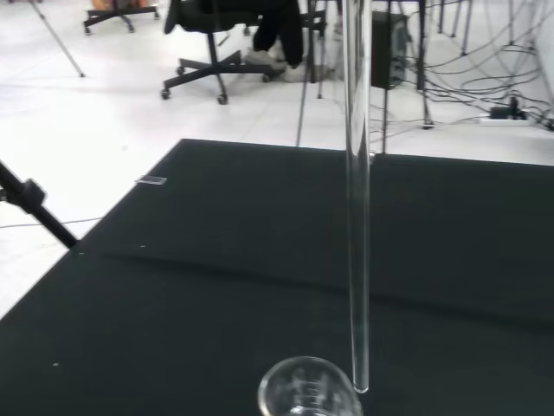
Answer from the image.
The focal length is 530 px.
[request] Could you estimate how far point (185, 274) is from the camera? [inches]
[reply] That's 25.7in.
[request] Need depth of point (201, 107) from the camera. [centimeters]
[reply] Its depth is about 285.8cm.
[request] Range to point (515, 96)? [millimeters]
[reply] It's 2606mm away.
